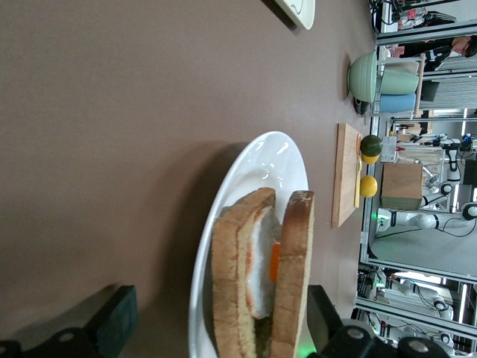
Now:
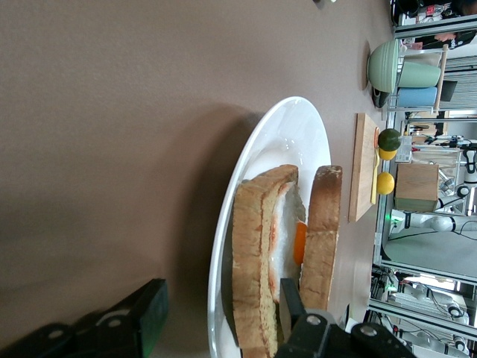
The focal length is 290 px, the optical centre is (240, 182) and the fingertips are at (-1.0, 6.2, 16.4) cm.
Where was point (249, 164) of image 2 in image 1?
[229, 192]
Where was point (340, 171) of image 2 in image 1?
[311, 198]
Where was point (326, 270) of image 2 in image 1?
[296, 290]
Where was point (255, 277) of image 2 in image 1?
[232, 299]
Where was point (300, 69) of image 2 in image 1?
[278, 94]
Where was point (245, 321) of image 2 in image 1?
[225, 338]
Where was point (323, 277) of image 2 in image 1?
[294, 297]
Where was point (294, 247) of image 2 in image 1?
[270, 268]
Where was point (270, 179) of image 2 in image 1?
[246, 208]
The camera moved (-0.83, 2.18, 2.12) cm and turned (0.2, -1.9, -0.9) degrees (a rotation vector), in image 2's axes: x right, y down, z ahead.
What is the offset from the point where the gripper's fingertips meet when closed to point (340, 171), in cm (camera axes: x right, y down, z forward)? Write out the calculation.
In image 1: (311, 198)
Lens distortion: small
With the camera's turn undone = (311, 198) rotated by (-0.2, 1.9, 0.9) degrees = (321, 200)
Shift in y = 200 - 171 = 29 px
Pixels from centre = 200 - 182 = 18 px
Depth = (focal length · move down - pixels from centre · move ahead) / shift = (290 · 2.18 - 18 · 2.12) / 29 = (632.2 - 38.16) / 29 = 594.04 / 29 = 20.5 cm
Right of the camera = (x - centre x) · depth / focal length = (340 - 240) · 20.5 / 290 = 7.1 cm
Down from the camera = (y - centre y) · depth / focal length = (171 - 182) · 20.5 / 290 = -0.8 cm
From the fingertips = (right, down, depth) - fingertips = (7.1, -0.8, 20.5) - (-1.0, 6.2, 16.4) = (8.1, -7.0, 4.1) cm
Is that point where the fingertips would close? no
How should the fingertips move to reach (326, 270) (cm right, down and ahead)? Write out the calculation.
In image 1: (296, 290)
Lens distortion: small
With the camera's turn undone = (296, 290) rotated by (-0.2, 1.9, 0.9) degrees = (304, 293)
Shift in y = 293 - 270 = 23 px
Pixels from centre = 293 - 182 = 111 px
Depth = (focal length · move down - pixels from centre · move ahead) / shift = (290 · 2.18 - 111 · 2.12) / 23 = (632.2 - 235.32) / 23 = 396.88 / 23 = 17.3 cm
Right of the camera = (x - centre x) · depth / focal length = (326 - 240) · 17.3 / 290 = 5.1 cm
Down from the camera = (y - centre y) · depth / focal length = (270 - 182) · 17.3 / 290 = 5.2 cm
From the fingertips = (right, down, depth) - fingertips = (5.1, 5.2, 17.3) - (-1.0, 6.2, 16.4) = (6.1, -1.0, 0.9) cm
Is that point where the fingertips would close? no
